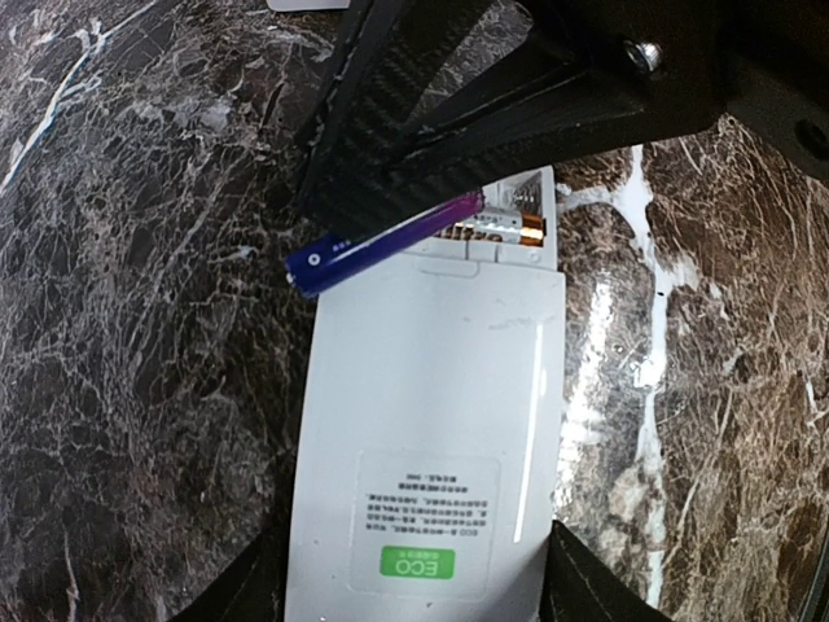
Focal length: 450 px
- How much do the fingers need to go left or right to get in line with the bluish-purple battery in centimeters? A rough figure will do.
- Left by 2 cm.
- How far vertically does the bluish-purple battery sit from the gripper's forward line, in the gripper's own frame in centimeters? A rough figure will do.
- Up by 6 cm.
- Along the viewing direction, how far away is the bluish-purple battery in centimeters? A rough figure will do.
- 9 cm.
